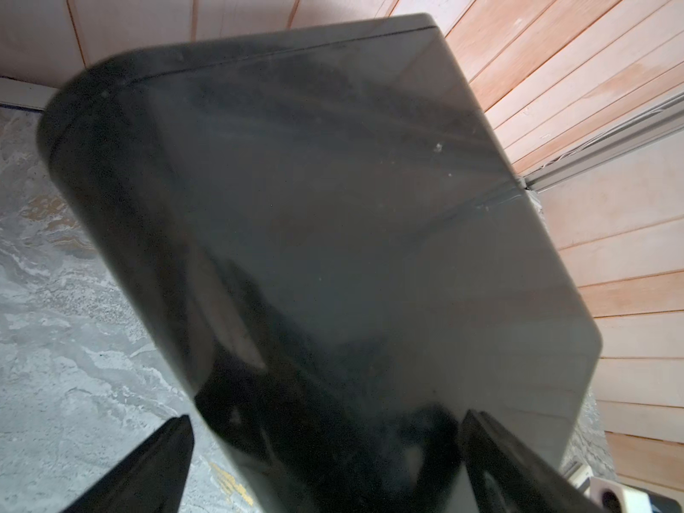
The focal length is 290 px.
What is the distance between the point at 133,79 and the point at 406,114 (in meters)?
0.116

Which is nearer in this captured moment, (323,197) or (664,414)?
(323,197)

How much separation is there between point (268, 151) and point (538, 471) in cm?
11.0

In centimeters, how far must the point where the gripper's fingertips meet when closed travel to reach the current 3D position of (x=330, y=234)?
6.0

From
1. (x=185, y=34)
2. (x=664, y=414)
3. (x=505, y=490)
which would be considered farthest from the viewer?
(x=664, y=414)

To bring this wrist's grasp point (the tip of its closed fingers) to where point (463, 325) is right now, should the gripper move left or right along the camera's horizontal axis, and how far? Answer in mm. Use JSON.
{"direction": "right", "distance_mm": 56}

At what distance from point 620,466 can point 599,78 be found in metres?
0.592

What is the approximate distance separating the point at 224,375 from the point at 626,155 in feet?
2.245

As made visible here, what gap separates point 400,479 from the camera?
8.4cm

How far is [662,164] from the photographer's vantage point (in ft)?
1.548

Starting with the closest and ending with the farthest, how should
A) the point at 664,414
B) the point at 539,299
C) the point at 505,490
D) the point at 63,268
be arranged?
the point at 505,490 → the point at 539,299 → the point at 63,268 → the point at 664,414

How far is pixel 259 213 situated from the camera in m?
0.090

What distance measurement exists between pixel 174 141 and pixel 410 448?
0.112 meters

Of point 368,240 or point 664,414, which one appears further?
point 664,414

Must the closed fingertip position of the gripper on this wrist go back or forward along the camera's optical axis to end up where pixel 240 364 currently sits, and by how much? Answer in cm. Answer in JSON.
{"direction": "back", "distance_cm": 2.1}

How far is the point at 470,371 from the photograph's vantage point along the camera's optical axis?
0.115 meters

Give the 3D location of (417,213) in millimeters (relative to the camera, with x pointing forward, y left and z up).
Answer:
(133, -34, 18)

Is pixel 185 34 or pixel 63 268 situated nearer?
pixel 63 268

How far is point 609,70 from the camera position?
36.7 cm

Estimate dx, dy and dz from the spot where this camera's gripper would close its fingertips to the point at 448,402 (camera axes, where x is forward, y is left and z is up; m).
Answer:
(0.008, -0.042, 0.004)

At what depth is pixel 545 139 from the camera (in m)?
0.488

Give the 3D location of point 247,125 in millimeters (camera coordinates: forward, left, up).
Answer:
(97, 33, 42)

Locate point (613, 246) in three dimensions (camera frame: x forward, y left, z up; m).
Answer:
(0.524, -0.469, 0.016)

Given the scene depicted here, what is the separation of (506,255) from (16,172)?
324 millimetres

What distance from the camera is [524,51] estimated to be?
31.5 cm

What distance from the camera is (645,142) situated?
471 mm

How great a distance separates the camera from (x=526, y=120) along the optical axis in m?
0.431
